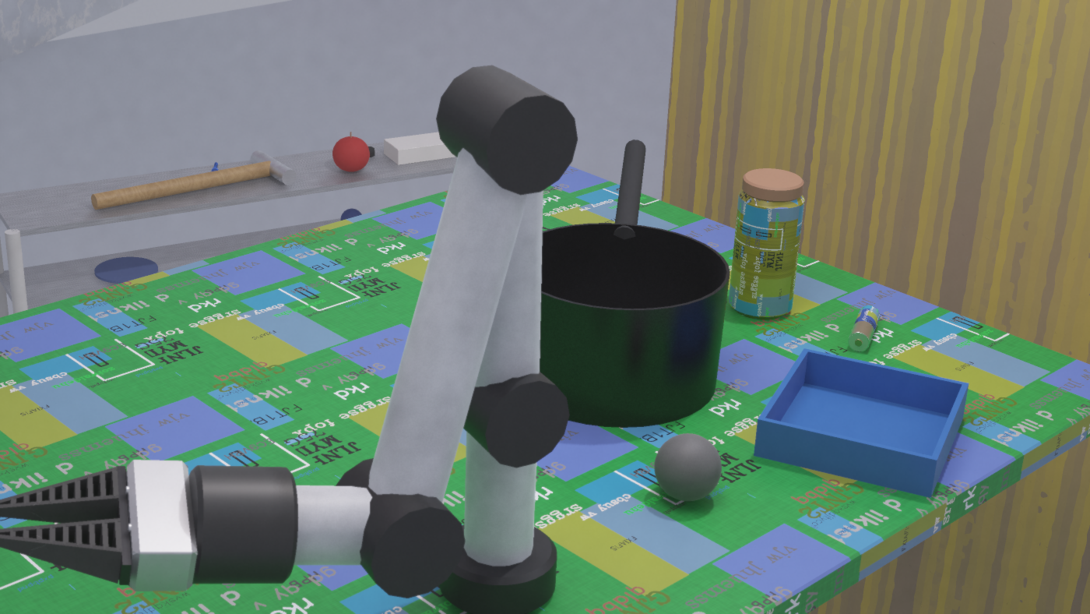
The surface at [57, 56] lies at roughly 5.57 meters from the camera.
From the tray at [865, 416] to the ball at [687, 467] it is 0.25 meters.
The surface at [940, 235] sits 1.92 meters from the camera.
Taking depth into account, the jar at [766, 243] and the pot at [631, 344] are 0.28 meters apart.
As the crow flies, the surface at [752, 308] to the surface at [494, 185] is 0.66 meters.
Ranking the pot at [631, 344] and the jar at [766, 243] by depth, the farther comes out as the jar.
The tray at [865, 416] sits 1.44 meters from the camera.
